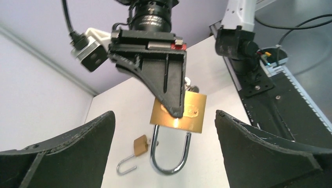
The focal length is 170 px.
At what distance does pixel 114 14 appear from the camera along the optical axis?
26.49 inches

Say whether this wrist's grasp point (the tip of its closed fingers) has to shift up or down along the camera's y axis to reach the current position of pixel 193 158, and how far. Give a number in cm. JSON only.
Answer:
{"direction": "down", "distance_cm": 14.7}

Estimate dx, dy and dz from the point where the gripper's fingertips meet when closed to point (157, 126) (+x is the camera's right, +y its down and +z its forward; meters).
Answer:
(-0.011, 0.024, 0.071)

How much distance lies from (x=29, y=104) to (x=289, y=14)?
0.998 m

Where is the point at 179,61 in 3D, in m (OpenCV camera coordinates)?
(0.016, -0.043, 0.221)

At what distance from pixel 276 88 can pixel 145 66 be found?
0.362 meters

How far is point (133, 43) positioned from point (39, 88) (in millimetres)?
727

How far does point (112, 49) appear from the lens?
20.9cm

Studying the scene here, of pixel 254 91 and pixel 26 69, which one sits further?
pixel 26 69

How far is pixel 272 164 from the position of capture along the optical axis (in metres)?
0.069

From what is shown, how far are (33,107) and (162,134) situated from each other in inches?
21.85

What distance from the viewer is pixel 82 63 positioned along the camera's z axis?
230 mm

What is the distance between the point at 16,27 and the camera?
27.28 inches

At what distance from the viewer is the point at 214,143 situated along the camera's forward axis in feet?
1.391

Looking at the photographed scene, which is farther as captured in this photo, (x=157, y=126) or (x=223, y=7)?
(x=223, y=7)

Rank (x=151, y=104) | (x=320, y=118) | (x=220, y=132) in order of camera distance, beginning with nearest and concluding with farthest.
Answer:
(x=220, y=132) → (x=320, y=118) → (x=151, y=104)

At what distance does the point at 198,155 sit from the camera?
16.90 inches

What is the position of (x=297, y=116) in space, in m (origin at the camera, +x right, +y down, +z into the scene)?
(0.281, 0.046, 0.359)

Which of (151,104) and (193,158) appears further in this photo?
(151,104)

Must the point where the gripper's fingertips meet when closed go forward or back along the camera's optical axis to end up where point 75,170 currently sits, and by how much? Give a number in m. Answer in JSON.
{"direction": "back", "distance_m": 0.066}

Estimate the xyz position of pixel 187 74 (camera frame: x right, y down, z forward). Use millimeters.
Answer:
(78, -75, 630)

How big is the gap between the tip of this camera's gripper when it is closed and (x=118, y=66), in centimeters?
12.9

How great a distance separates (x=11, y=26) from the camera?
0.685 metres

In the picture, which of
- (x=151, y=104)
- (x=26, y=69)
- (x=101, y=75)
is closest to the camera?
(x=151, y=104)

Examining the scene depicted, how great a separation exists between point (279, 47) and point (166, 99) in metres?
0.436

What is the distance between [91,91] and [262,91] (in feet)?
2.837

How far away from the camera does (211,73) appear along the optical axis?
56.6 centimetres
